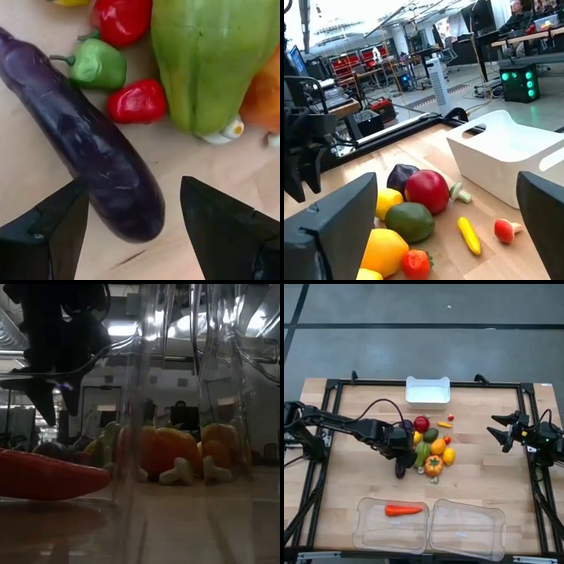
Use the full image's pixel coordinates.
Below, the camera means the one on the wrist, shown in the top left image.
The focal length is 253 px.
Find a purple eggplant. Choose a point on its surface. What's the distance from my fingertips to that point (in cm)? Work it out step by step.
Where the fingertips would meet: at (127, 186), depth ≈ 11.0 cm
Purple eggplant: at (78, 133), depth ≈ 12.5 cm
Ahead = object depth - fingertip depth = 12.5 - 11.0 = 1.5 cm
Right of the fingertips ≈ -2.3 cm
Down from the fingertips ≈ -2.4 cm
Total distance = √(ahead² + right² + down²) = √(1.5² + (-2.3)² + (-2.4)²) = 3.6 cm
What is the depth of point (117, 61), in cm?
14.1
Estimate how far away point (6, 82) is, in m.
0.13
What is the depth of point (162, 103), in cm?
15.0
